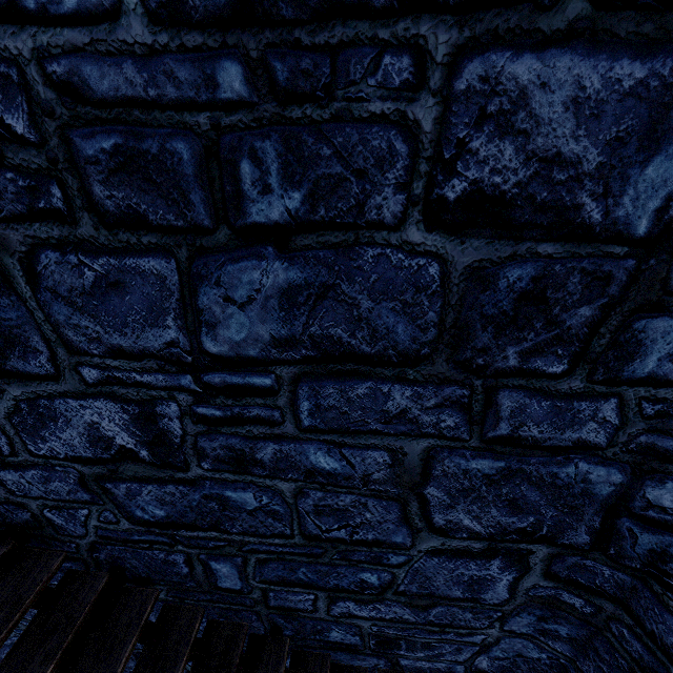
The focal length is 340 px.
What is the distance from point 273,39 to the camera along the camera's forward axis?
1.06m

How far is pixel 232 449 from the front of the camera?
198 centimetres

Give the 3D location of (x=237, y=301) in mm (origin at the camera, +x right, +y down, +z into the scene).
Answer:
(-447, -158, 1513)

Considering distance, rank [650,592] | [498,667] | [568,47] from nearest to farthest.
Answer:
[568,47]
[650,592]
[498,667]

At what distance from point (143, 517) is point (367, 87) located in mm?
2896

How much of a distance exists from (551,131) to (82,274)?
6.37 ft

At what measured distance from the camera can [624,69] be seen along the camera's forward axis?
3.35 ft

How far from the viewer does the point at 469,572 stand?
7.81ft

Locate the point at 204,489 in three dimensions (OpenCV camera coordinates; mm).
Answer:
(-859, 996, 2191)

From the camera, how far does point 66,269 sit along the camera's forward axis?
4.96 ft

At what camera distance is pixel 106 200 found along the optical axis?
135 cm

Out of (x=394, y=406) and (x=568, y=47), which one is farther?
(x=394, y=406)

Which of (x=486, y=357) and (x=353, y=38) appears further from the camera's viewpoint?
(x=486, y=357)

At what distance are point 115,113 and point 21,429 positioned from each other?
6.50ft

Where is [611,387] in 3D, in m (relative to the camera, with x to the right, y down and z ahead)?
(1.27, 0.24, 1.56)

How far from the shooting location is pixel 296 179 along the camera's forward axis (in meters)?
1.25

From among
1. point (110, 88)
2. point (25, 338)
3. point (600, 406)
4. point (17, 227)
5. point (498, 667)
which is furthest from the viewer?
point (498, 667)

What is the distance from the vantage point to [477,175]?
1.19 m

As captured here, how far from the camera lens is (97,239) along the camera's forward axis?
143 centimetres

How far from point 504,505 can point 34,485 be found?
3.12m

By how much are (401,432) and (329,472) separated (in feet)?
1.73

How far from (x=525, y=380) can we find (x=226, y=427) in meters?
1.57

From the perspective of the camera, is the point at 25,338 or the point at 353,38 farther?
the point at 25,338
